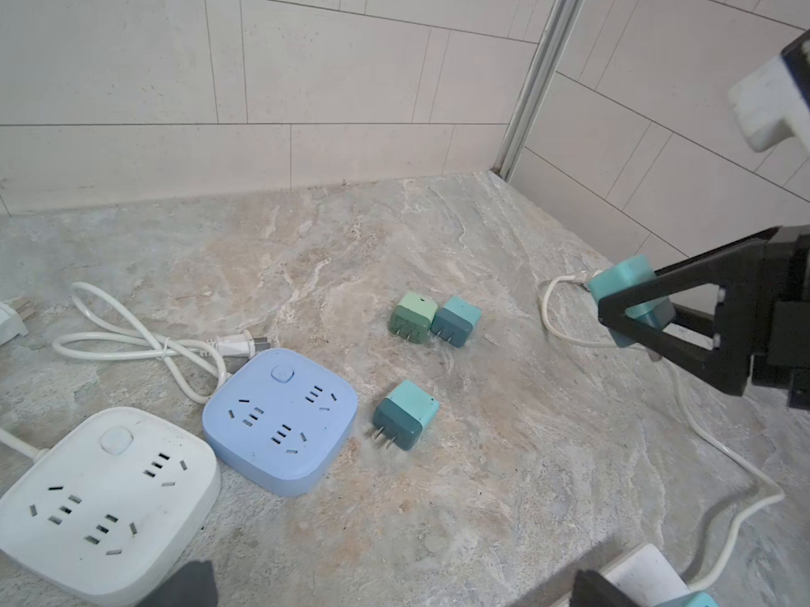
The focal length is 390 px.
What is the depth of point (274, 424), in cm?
28.8
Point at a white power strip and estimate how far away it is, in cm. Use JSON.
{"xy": [99, 518], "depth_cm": 22.5}
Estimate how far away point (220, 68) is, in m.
0.459
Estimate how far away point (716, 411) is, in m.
0.458
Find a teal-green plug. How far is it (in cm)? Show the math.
Pixel: (407, 410)
Opposite edges: (386, 438), (421, 389)
Span in the image = sqrt((421 - 386)^2 + (438 - 389)^2) = 60 px
Actual span ≈ 5.0 cm
Depth = focal length * actual span / span in the image = 390 * 5.0 / 60 = 32.5 cm
